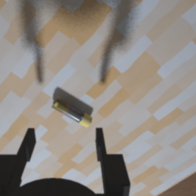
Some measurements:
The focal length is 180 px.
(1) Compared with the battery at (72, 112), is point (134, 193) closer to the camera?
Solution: No
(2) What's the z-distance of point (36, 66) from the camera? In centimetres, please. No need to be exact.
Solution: 19 cm
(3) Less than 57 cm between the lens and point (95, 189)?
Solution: Yes
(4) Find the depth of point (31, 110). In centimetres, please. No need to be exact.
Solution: 22 cm
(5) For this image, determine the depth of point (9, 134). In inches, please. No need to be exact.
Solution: 9 in
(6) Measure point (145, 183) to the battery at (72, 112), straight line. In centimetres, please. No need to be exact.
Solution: 18 cm
